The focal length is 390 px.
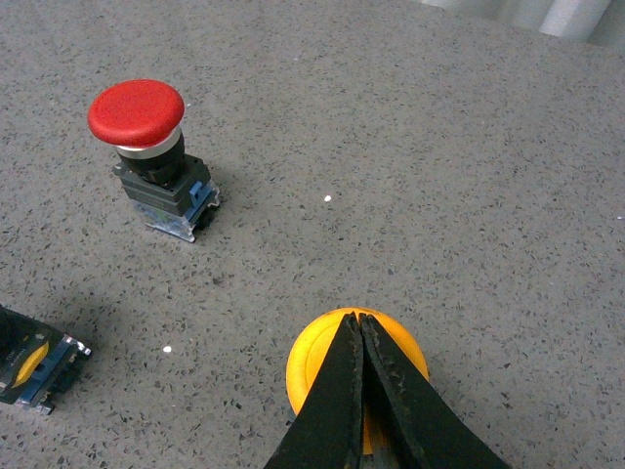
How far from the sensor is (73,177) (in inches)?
9.34

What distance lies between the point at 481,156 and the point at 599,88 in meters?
0.134

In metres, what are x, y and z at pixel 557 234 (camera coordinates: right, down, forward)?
(0.142, -0.003, 0.225)

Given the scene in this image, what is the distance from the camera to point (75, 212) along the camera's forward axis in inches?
8.76

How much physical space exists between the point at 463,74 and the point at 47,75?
0.320m

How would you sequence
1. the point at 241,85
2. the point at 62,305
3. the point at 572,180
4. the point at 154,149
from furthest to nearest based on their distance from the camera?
the point at 241,85
the point at 572,180
the point at 62,305
the point at 154,149

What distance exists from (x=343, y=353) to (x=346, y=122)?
0.717 ft

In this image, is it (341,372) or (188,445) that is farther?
(188,445)

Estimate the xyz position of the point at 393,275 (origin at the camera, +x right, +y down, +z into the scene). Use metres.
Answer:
(0.043, 0.019, 0.207)

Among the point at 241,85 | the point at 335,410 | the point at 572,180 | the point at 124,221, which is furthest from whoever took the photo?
the point at 241,85

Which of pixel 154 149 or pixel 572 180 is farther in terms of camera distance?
pixel 572 180

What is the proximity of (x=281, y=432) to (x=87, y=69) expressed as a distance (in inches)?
11.69

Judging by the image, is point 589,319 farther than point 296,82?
No

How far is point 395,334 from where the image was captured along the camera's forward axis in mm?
107

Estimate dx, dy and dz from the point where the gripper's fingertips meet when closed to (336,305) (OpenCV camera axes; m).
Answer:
(0.004, 0.011, 0.096)

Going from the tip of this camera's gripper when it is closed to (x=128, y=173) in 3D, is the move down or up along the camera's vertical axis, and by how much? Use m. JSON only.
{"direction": "up", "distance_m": 0.053}

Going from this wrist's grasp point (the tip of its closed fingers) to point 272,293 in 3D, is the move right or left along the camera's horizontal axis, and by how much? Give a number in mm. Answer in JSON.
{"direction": "left", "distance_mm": 28}

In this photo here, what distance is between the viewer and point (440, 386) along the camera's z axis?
0.579 feet

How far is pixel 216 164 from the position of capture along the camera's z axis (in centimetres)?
24.7

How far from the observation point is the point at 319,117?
0.274 metres

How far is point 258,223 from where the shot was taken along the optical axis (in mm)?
223

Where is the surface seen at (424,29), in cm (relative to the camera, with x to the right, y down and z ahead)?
(9.8, -18.4, 34.0)

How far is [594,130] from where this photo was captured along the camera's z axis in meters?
0.274

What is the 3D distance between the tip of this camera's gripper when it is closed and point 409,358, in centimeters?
2.0

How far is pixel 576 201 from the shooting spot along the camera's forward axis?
0.238 metres

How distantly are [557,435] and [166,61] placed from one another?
0.346 metres

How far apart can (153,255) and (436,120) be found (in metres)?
0.208
